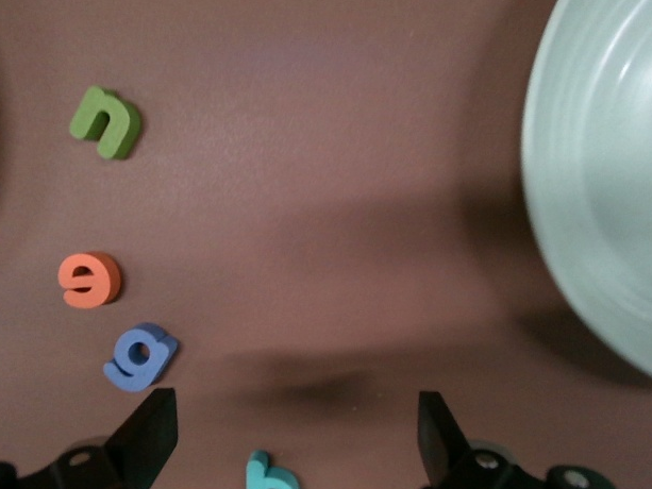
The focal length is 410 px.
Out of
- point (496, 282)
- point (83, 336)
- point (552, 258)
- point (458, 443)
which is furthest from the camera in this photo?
point (83, 336)

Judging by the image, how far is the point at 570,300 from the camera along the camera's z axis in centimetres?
14.1

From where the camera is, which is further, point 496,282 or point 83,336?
point 83,336

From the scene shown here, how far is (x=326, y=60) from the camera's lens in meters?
0.166

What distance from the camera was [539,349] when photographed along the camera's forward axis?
17.4 centimetres

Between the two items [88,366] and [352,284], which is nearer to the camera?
[352,284]

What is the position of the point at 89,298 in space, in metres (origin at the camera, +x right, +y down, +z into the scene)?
(-0.107, 0.024, 0.186)

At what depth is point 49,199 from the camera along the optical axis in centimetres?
18.9

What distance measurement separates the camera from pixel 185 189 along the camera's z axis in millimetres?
181

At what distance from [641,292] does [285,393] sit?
0.507 ft

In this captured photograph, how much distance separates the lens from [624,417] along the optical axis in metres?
0.174

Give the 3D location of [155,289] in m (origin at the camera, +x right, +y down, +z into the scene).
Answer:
(-0.079, 0.021, 0.190)

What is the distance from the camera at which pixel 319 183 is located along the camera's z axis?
174mm

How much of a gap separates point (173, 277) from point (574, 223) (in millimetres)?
169

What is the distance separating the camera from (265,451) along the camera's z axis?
198 millimetres

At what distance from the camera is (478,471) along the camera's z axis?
100 millimetres

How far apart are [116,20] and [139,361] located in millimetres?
151

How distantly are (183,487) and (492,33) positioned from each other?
0.251 m

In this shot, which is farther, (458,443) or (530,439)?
(530,439)

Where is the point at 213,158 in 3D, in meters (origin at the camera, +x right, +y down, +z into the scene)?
(-0.049, -0.037, 0.178)

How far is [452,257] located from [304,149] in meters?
0.077

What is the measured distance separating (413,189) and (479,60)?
55 mm

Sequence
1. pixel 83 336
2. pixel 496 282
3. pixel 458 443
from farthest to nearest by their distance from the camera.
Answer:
1. pixel 83 336
2. pixel 496 282
3. pixel 458 443
